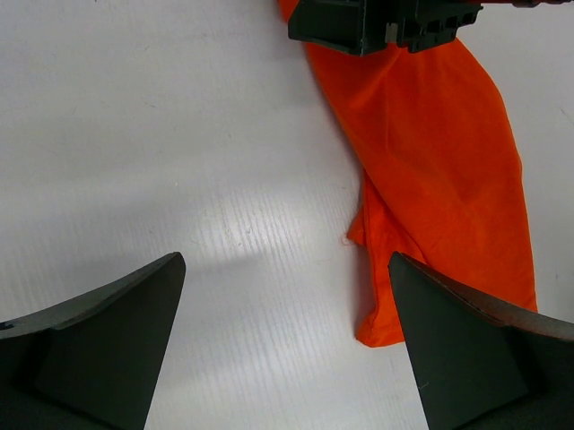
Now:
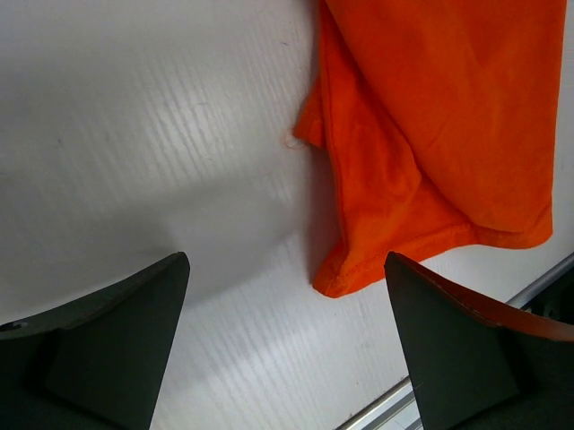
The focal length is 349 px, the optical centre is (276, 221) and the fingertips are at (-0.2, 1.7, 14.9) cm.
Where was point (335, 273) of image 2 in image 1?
[370, 326]
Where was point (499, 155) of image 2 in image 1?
[486, 259]
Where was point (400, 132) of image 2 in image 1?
[412, 239]
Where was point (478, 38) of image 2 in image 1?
[460, 187]
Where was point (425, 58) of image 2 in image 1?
[424, 198]
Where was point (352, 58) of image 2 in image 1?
[381, 197]
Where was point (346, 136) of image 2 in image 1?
[378, 239]
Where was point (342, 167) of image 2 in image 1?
[375, 257]
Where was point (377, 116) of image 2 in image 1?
[397, 229]
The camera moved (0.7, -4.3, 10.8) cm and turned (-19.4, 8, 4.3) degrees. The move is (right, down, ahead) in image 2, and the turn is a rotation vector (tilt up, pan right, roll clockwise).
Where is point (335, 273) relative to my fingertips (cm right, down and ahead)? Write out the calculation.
Match in image 1: (370, 326)
Lens distortion: small
Without the rotation = (370, 326) rotated by (19.4, -8, -4.3) degrees = (319, 199)
Disparity in y = 199 - 273 = -74 px
Pixels from centre = 199 - 221 = -22 px
Depth = (focal length * move down - pixels from centre * move ahead) / disparity = (349 * (-4.3) - (-22) * 10.8) / (-74) = (-1500.7 - (-237.6)) / (-74) = -1263.1 / (-74) = 17.1 cm
Right of the camera = (x - centre x) * depth / focal length = (335 - 276) * 17.1 / 349 = 2.9 cm
Down from the camera = (y - centre y) * depth / focal length = (273 - 221) * 17.1 / 349 = 2.5 cm
From the fingertips = (right, down, depth) - fingertips = (2.9, 2.5, 17.1) - (-0.2, 1.7, 14.9) = (3.1, 0.8, 2.2) cm
Is that point where the fingertips would close? no
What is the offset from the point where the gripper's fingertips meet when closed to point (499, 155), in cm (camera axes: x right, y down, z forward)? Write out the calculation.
Match in image 1: (486, 259)
Lens distortion: small
Without the rotation = (486, 259) rotated by (19.4, -8, -4.3) degrees = (427, 127)
Disparity in x = 427 - 499 = -72 px
Pixels from centre = 427 - 276 = 151 px
Depth = (focal length * move right - pixels from centre * move ahead) / disparity = (349 * 0.7 - 151 * 10.8) / (-72) = (244.3 - 1630.8) / (-72) = -1386.5 / (-72) = 19.3 cm
Right of the camera ≈ 12.7 cm
Down from the camera ≈ -3.8 cm
From the fingertips = (right, down, depth) - fingertips = (12.7, -3.8, 19.3) - (-0.2, 1.7, 14.9) = (12.9, -5.5, 4.4) cm
Is that point where the fingertips would close? no
